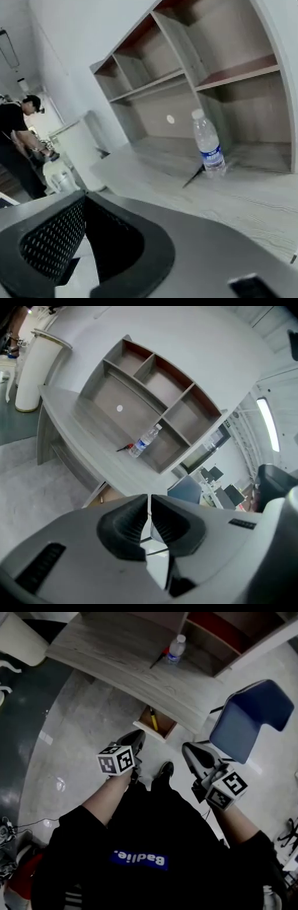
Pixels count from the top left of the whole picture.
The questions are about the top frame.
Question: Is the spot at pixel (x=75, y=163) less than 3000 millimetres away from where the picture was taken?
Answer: Yes.

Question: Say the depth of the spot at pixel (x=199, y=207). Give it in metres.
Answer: I'd estimate 0.45 metres.

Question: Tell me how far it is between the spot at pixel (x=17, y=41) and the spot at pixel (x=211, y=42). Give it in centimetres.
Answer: Close to 302 centimetres.

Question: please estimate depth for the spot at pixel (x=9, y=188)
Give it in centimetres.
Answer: The spot at pixel (x=9, y=188) sits about 207 centimetres away.

